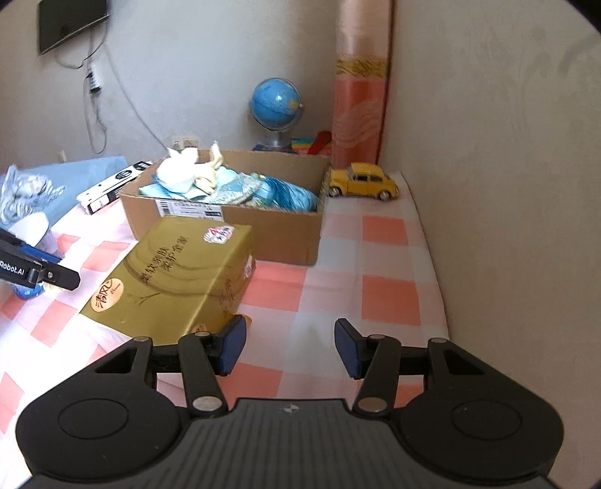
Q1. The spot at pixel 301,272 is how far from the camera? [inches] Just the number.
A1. 11.0

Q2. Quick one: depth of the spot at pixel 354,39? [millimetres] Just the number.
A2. 569

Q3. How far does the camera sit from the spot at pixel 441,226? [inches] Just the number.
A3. 11.2

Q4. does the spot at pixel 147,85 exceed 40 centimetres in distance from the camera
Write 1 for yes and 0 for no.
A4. 1

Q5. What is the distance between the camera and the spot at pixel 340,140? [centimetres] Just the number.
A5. 77.5

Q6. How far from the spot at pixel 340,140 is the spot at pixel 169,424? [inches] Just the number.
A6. 33.1

